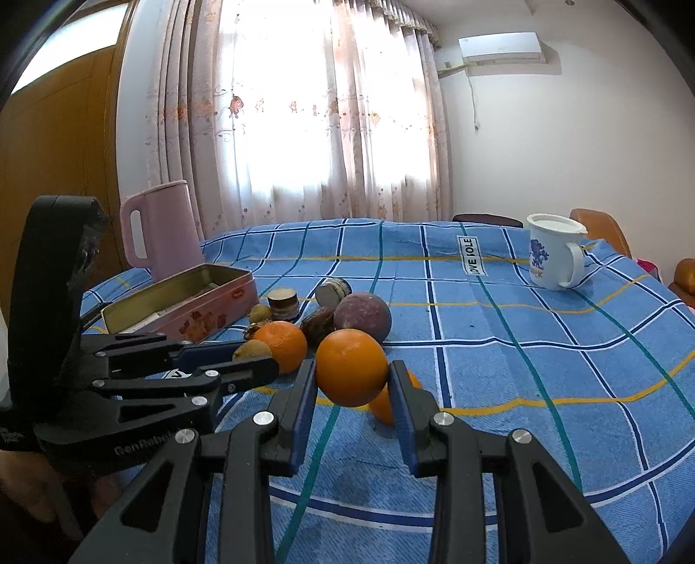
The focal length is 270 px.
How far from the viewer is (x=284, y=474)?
0.07 metres

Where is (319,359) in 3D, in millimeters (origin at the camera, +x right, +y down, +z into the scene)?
(-14, 27, 115)

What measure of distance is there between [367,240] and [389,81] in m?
1.89

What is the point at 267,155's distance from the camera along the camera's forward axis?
116.4 cm

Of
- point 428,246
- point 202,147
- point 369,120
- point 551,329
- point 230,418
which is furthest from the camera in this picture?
point 369,120

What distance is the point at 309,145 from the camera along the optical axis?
4.287 ft

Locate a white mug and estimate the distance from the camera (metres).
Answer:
[554, 256], 0.287 metres

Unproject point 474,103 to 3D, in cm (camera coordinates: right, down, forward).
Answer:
(117.7, -185.5, 181.3)

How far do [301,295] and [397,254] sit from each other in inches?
7.50

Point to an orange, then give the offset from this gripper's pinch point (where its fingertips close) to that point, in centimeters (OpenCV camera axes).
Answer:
(351, 367), offset (-0.1, -0.8, -2.1)

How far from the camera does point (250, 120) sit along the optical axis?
3.326 ft

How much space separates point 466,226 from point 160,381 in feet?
1.60

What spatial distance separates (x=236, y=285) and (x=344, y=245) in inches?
9.37

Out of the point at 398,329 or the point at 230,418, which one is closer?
the point at 230,418

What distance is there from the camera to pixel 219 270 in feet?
1.23

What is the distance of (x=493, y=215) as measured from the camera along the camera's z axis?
216.5cm

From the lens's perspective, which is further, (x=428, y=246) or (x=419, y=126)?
(x=419, y=126)

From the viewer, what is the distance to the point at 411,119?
70.27 inches

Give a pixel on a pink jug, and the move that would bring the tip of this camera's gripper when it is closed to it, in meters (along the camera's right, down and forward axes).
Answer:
(159, 230), offset (-0.412, -0.183, 0.323)

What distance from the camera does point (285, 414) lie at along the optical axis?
0.08 meters
